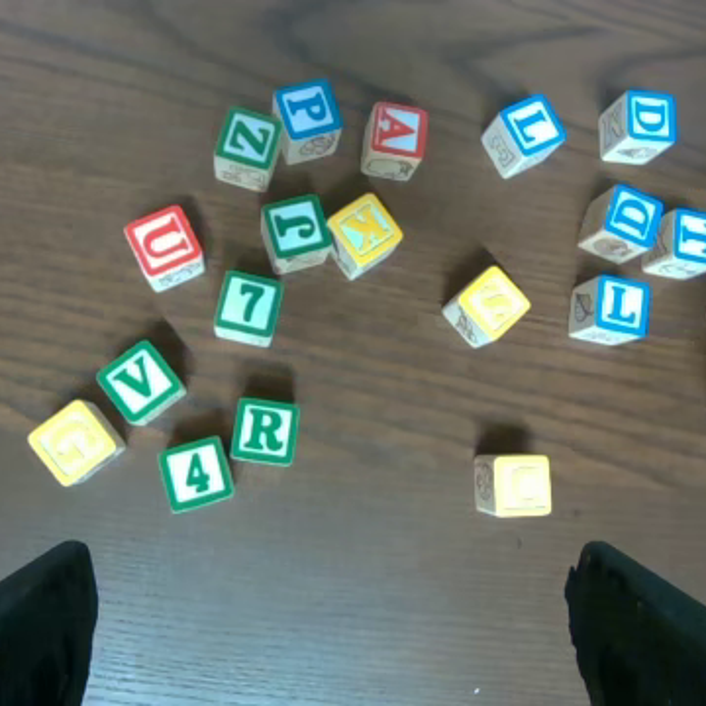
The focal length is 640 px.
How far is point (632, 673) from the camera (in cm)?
7.8
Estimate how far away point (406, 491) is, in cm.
34.6
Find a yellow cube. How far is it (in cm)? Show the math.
Location: (512, 477)
Endpoints: (475, 486), (550, 486)
Span in the image = 550 - 475 = 75 px
Real span ≈ 3.8 cm
Distance from the camera = focal length · real span / span in the image = 640 · 3.8 / 75 = 32.4 cm
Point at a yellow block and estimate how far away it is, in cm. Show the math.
Location: (491, 301)
Endpoints: (473, 281), (515, 323)
Span in the image = √((515 - 473)² + (323 - 281)²) = 59 px
Real span ≈ 3.1 cm
Distance from the camera = focal length · real span / span in the image = 640 · 3.1 / 59 = 33.6 cm
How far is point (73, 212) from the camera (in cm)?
34.4
